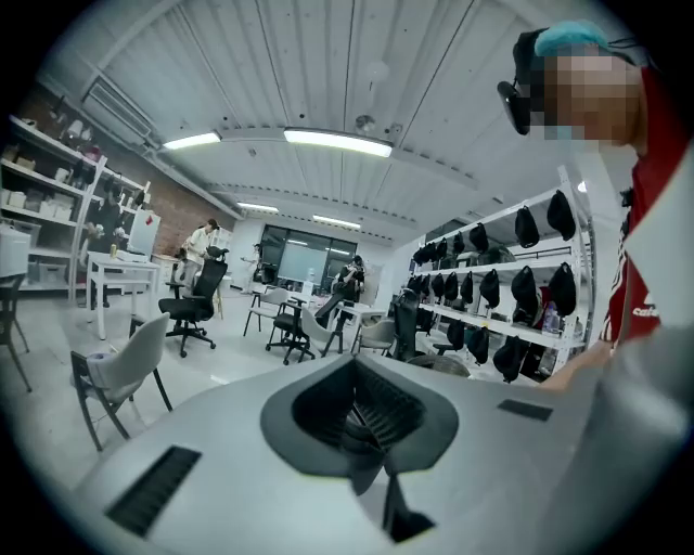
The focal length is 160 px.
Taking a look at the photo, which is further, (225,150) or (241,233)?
(241,233)

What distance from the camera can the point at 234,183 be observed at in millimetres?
3308

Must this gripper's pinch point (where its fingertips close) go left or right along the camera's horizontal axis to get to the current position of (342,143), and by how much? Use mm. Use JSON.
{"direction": "left", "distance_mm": 102}

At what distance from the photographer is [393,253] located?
15.300 feet

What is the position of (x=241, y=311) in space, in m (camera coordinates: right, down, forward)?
(-2.338, 0.778, 3.071)

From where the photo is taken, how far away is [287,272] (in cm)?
445.5

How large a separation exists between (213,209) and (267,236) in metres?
1.91

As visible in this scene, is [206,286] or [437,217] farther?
[437,217]

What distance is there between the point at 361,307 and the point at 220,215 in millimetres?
5100

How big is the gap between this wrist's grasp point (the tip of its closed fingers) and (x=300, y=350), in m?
2.38

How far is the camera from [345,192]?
3.18m

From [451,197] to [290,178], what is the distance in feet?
10.16

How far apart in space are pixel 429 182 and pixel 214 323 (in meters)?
4.11

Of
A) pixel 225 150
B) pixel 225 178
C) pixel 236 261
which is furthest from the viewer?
pixel 236 261

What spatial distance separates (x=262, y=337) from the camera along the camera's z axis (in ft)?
7.28

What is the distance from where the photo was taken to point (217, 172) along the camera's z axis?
2780mm

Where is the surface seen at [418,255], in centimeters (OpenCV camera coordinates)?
(95.2, -28.5, 221.9)

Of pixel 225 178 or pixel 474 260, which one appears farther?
pixel 225 178

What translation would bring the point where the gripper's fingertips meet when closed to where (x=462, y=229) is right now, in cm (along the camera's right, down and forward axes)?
(110.9, -51.6, 131.6)

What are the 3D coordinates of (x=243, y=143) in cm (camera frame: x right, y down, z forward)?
(-173.9, -213.7, 193.4)

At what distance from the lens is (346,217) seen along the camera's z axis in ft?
13.52

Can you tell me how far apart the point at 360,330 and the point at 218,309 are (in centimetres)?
268.0

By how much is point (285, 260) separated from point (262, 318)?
192.5 centimetres

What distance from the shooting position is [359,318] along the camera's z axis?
2.12 metres

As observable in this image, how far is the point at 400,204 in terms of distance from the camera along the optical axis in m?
3.17

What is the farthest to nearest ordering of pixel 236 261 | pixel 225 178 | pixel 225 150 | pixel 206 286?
pixel 236 261
pixel 225 178
pixel 225 150
pixel 206 286

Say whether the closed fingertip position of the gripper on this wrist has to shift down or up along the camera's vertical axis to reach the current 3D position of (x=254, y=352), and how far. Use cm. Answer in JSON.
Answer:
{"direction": "down", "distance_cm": 90.9}
